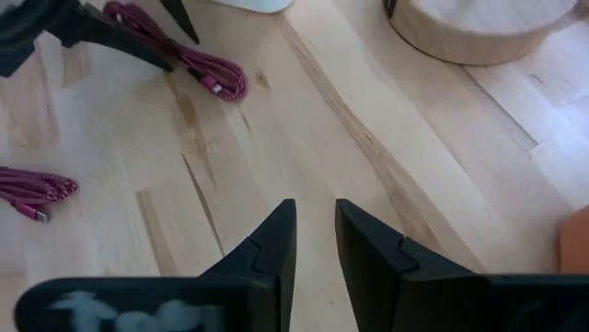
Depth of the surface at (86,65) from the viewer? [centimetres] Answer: Roughly 27.3 cm.
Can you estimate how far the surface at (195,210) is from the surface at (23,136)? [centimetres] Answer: Roughly 17.2 cm.
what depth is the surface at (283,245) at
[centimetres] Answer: Roughly 7.1 cm.
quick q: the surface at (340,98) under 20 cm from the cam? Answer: No.
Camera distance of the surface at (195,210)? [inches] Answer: Roughly 8.5 in.
